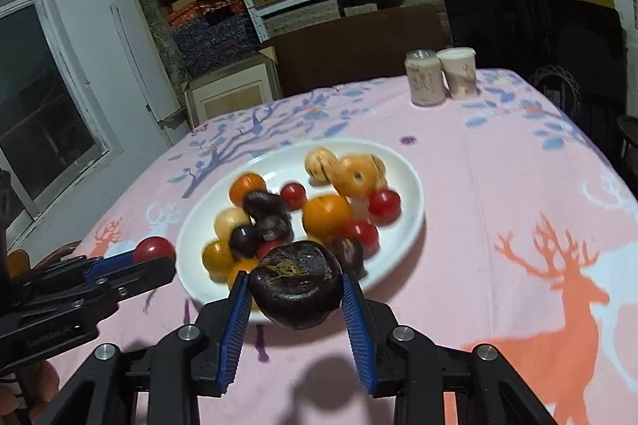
Question: As the frame is displayed, does the dark fruit located at x=294, y=285 sit down or up from the red tomato located at x=385, y=207?
Answer: down

Question: In the robot's view, is the dark fruit located at x=294, y=285 narrower than 2 cm?
Answer: no

Question: Does the dark fruit located at x=294, y=285 have to move farther from or closer to the camera to get to the white plate located at x=281, y=167?
Answer: farther

Question: In the camera view, which way is the white plate located at x=281, y=167 from the red tomato located at x=385, y=207: left or right?
Answer: left

Question: Which horizontal direction in the frame leads the paper cup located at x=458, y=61 to the white plate located at x=281, y=167?
Answer: left

Question: When the red tomato located at x=385, y=207 is moved to the paper cup, is the motion up or down in the image?
Answer: up

Question: Moving the dark fruit located at x=294, y=285 so it sits at the paper cup: farther from the camera, or closer to the camera?
Answer: farther

